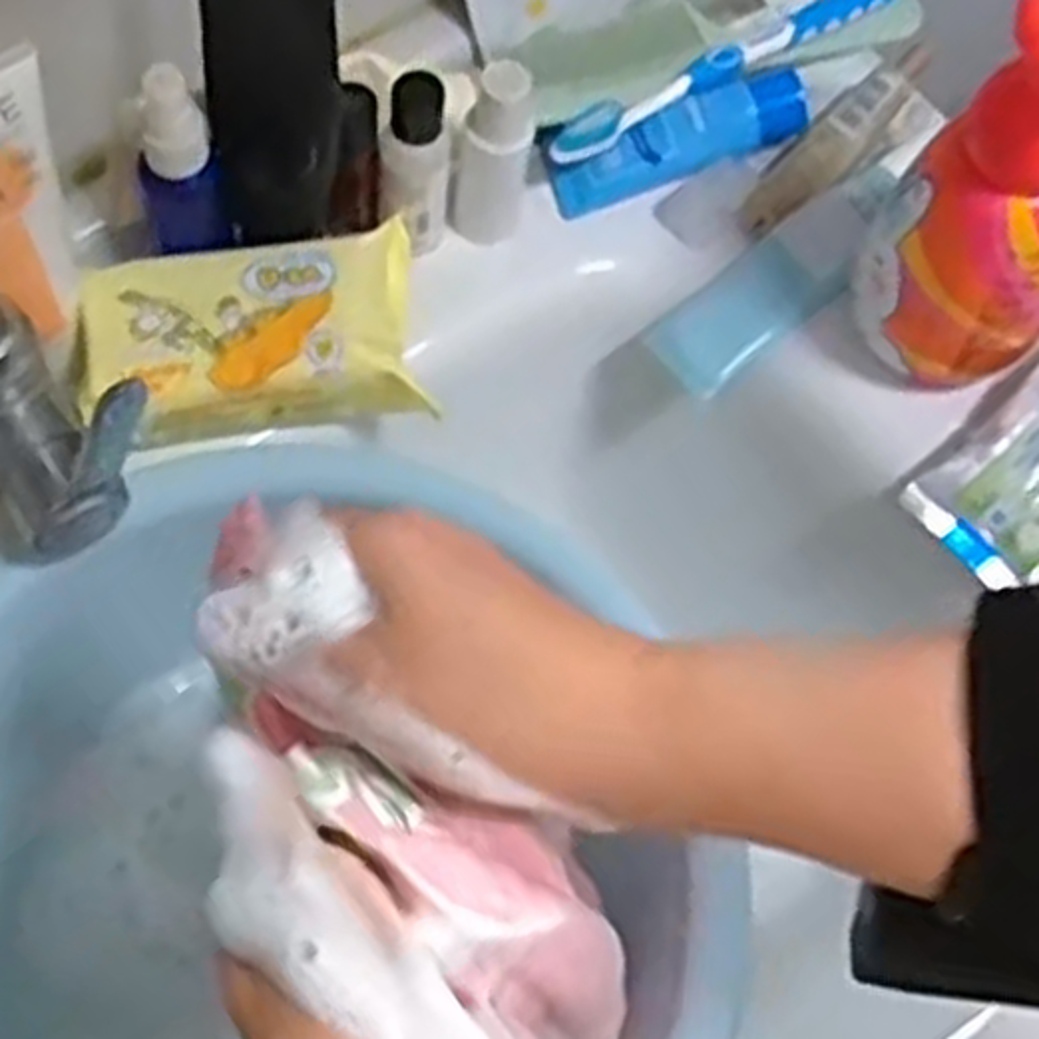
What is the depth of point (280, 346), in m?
0.54
